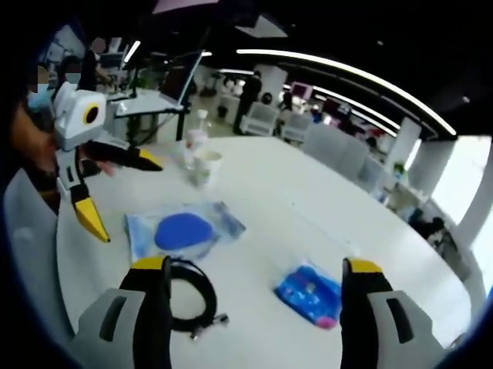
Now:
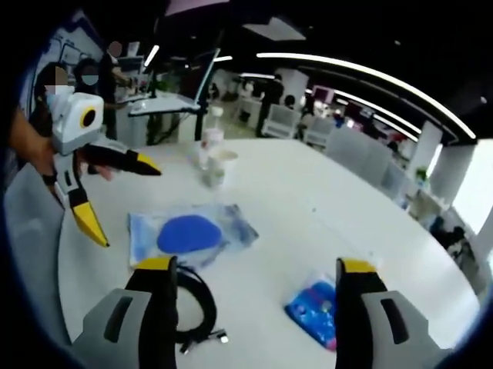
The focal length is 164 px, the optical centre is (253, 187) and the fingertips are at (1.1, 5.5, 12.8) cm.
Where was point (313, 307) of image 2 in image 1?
[299, 289]
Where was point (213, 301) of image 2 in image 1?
[213, 290]
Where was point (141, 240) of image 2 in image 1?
[139, 237]
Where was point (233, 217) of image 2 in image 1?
[222, 214]
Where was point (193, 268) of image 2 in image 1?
[191, 261]
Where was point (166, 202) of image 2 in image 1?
[158, 202]
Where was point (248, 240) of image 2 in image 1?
[237, 233]
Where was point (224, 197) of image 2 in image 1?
[211, 196]
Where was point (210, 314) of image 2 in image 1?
[211, 303]
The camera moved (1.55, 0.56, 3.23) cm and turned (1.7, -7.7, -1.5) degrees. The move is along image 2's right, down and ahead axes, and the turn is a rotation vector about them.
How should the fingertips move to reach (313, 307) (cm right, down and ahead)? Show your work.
Match in image 1: (299, 289)
Lens distortion: too large to triangulate
Depth ≈ 17.9 cm
Right of the camera ≈ 8.7 cm
Down from the camera ≈ 17.7 cm
From the fingertips = (right, down, depth) - fingertips = (8.7, 17.7, 17.9) - (1.1, 5.5, 12.8) = (7.6, 12.2, 5.1) cm
Is that point where the fingertips would close? no
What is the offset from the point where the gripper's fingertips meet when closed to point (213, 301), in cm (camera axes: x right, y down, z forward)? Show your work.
Match in image 1: (213, 290)
Lens distortion: large, but it has little effect on this depth
With the camera's turn undone = (213, 290) rotated by (-1.7, 7.7, 1.5) degrees = (233, 293)
Parallax in x = 233 - 213 = 20 px
Pixels from centre = 233 - 253 = -20 px
Depth = (focal length × move right - pixels from centre × move ahead) / parallax = (164 × 1.55 - (-20) × 3.23) / 20 = (254.2 - (-64.6)) / 20 = 318.8 / 20 = 15.9 cm
Right of the camera ≈ -4.9 cm
Down from the camera ≈ 14.0 cm
From the fingertips = (right, down, depth) - fingertips = (-4.9, 14.0, 15.9) - (1.1, 5.5, 12.8) = (-6.0, 8.5, 3.1) cm
Is that point where the fingertips would close? no
